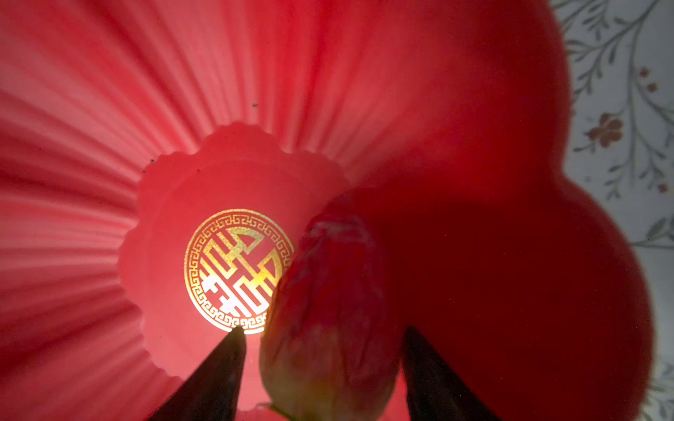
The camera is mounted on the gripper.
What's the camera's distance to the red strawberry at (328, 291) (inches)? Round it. 3 in
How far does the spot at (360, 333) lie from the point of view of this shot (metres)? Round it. 0.07 m
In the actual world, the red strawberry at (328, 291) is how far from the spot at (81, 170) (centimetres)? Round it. 12 cm
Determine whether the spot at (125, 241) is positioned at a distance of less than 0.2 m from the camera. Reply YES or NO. YES
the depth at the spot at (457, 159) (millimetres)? 79 mm
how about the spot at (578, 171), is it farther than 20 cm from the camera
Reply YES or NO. NO
